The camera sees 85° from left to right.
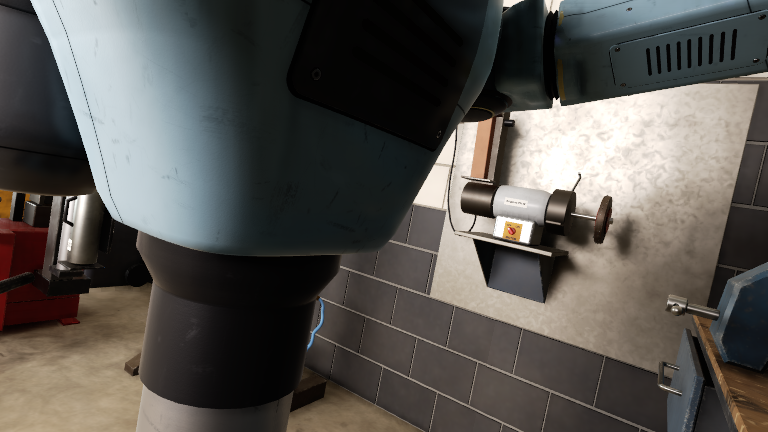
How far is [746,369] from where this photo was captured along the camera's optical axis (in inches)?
27.56

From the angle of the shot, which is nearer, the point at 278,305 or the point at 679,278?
the point at 278,305

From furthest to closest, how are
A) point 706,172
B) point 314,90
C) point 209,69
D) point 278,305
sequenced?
point 706,172
point 278,305
point 314,90
point 209,69

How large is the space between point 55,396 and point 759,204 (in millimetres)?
2595

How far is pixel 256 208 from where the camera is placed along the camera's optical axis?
0.191 meters

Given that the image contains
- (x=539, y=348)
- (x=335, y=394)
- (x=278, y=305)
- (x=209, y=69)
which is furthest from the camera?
(x=335, y=394)

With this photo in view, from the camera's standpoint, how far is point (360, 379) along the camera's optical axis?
6.934 ft

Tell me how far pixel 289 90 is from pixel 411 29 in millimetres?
77

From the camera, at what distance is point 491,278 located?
1759 mm

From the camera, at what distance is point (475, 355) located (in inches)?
70.57

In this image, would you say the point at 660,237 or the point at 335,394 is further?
the point at 335,394

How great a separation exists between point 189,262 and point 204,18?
12.6cm

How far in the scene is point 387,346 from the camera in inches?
80.17

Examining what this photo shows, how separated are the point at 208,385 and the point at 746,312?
0.838 metres

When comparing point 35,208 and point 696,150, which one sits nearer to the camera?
point 696,150

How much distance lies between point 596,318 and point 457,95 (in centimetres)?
152.9

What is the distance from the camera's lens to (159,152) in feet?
0.578

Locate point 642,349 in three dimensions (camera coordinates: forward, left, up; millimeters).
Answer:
(1459, -893, -461)

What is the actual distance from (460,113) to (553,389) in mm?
1620

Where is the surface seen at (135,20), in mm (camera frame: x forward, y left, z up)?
(155, 91, 72)

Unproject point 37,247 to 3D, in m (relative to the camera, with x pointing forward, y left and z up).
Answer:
(2.176, 1.784, -0.162)

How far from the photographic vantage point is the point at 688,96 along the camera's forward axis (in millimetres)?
1428

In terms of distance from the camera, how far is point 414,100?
240mm
